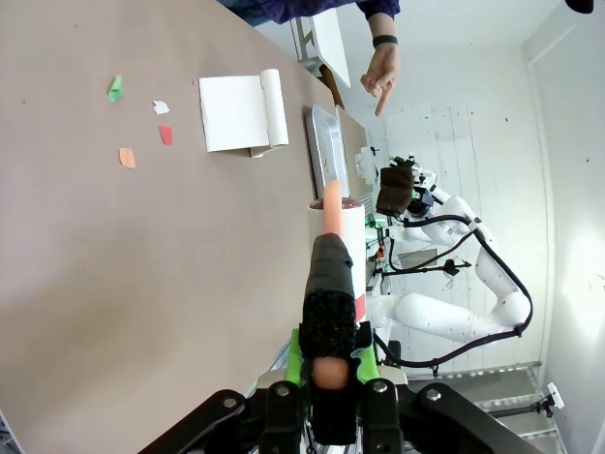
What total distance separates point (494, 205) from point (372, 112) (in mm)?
1736

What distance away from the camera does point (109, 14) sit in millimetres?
274

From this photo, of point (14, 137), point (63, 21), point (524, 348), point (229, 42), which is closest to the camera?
point (14, 137)

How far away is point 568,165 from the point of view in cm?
270.2

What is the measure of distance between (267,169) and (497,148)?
3.63m

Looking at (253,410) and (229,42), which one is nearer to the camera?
(253,410)

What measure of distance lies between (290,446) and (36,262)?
0.766 ft

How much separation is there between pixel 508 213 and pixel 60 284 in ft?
13.40

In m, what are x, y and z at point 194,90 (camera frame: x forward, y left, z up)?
(0.422, 0.141, 0.179)

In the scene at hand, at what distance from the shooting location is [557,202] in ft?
10.01

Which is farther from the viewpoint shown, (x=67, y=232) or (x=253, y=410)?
(x=67, y=232)

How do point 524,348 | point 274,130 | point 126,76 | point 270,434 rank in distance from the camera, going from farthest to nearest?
1. point 524,348
2. point 274,130
3. point 126,76
4. point 270,434

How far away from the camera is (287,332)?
24.87 inches

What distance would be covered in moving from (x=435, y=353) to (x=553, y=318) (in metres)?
1.49

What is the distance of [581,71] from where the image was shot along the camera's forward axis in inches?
82.95

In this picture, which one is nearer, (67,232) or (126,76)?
(67,232)

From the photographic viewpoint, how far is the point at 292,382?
0.339 feet

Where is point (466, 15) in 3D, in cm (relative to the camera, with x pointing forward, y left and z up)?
(263.7, -152.8, 198.8)

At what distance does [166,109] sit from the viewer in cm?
37.0

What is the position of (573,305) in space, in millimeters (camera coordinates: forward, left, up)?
(2731, -2724, -774)

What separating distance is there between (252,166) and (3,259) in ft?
1.39

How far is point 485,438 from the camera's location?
0.237 ft

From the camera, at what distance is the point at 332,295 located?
0.385 ft
